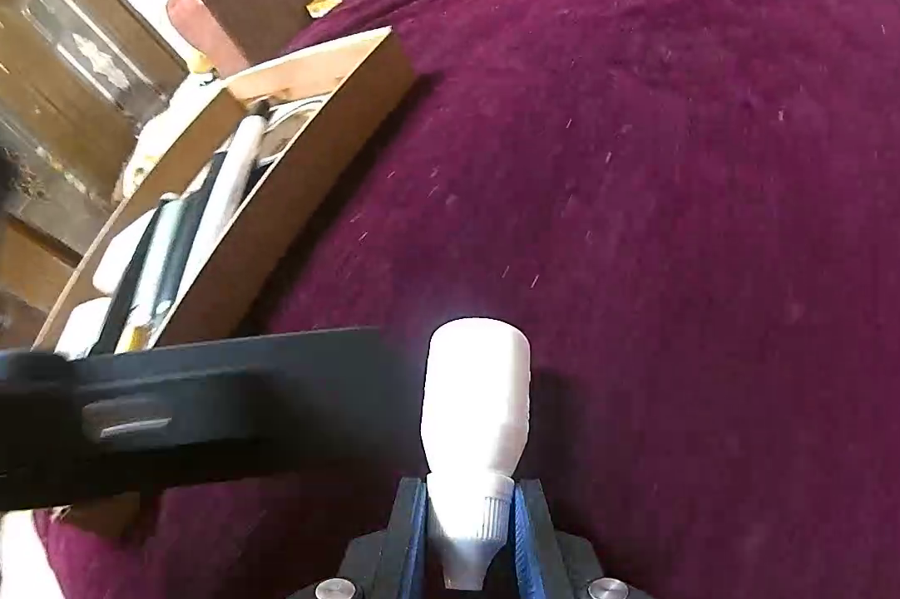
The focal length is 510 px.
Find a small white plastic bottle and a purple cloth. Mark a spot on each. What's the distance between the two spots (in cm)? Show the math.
Small white plastic bottle: pixel (477, 405), depth: about 11.5 cm
Purple cloth: pixel (763, 247), depth: about 13.1 cm
Difference in the image plane: about 9.7 cm
Depth difference = 13.1 - 11.5 = 1.6 cm
Distance = sqrt(difference in the image plane^2 + depth difference^2) = sqrt(9.7^2 + 1.6^2) = 9.8 cm
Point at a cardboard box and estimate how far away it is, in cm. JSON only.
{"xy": [299, 164], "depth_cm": 21.9}
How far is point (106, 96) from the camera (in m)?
2.141
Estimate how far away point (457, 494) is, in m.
0.110
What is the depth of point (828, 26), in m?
0.158
